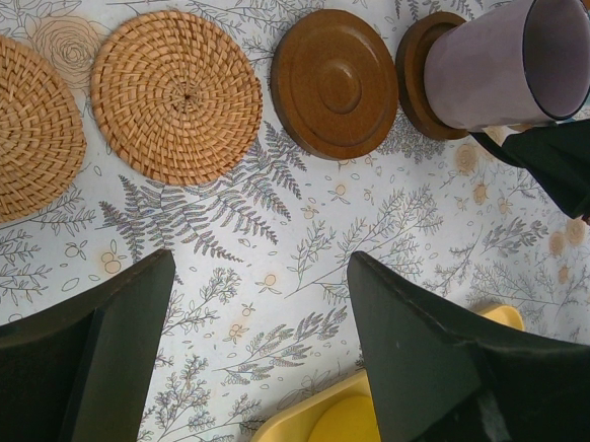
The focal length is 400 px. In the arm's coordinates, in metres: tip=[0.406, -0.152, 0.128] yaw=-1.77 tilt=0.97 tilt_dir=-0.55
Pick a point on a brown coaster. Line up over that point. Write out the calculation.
Brown coaster: pixel (333, 68)
Spot straight below the gripper: (180, 238)
Gap right in the picture: about 0.110 m
Gap up in the picture: about 0.124 m
Picture right, in the arm's axes = (cos(yaw), sin(yaw)) = (cos(-1.77), sin(-1.77)) = (-0.198, -0.980)
Picture up, in the arm's axes = (-sin(yaw), cos(yaw)) = (0.980, -0.198)
Move = gap right * picture right + gap up * picture up = 0.110 * (-0.198, -0.980) + 0.124 * (0.980, -0.198) = (0.100, -0.132) m
Target = tip + move = (0.406, -0.152) + (0.100, -0.132) = (0.506, -0.284) m
Distance to move = sqrt(0.100^2 + (-0.132)^2) = 0.166 m
Lined up already (within 0.02 m)? 0.166 >= 0.02, so no
